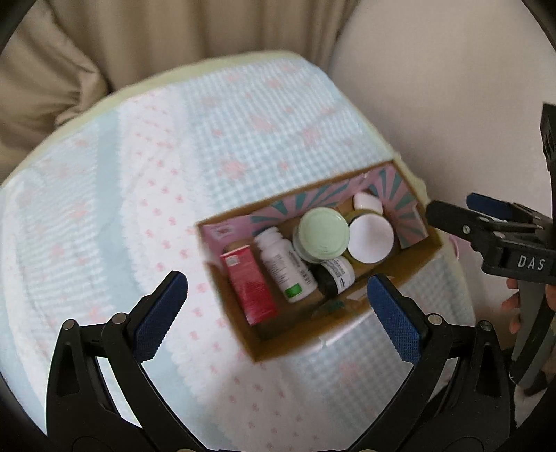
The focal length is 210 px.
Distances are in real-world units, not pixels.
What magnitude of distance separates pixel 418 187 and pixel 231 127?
44.0 centimetres

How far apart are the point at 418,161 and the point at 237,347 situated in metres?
0.678

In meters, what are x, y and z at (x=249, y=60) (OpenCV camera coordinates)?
(-0.083, -0.446, 0.501)

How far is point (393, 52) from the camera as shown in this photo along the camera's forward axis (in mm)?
429

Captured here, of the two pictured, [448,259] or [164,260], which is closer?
[164,260]

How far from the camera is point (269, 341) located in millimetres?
246

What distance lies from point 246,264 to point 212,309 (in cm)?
9.1

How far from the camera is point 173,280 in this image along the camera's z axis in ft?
0.307

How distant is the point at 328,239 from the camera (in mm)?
269

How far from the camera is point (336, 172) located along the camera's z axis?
1.269 feet

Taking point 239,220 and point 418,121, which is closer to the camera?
point 239,220

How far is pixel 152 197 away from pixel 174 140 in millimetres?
126

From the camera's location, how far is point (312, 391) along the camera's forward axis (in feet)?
0.773

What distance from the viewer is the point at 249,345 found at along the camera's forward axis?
195 mm

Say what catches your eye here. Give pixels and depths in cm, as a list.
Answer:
- checked cloth (209,138): 37.8 cm

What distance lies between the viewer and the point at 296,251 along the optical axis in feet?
0.930

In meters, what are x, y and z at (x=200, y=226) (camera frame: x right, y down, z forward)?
(-0.087, 0.014, 0.228)

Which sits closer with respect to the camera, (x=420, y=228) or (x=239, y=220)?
(x=239, y=220)
